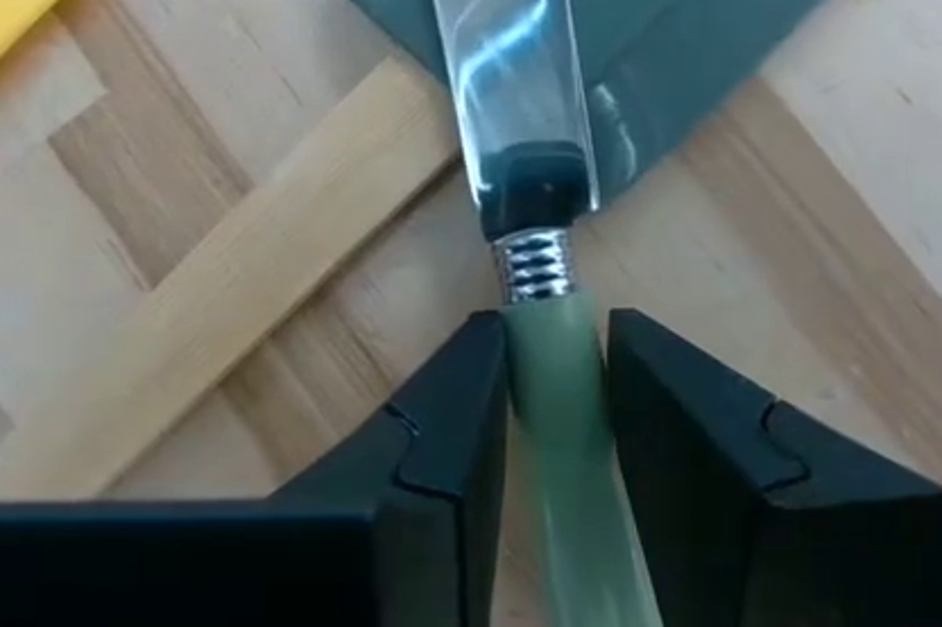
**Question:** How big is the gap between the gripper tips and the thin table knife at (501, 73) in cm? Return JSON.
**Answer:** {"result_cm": 4.2}

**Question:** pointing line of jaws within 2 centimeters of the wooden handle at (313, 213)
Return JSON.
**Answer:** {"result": false}

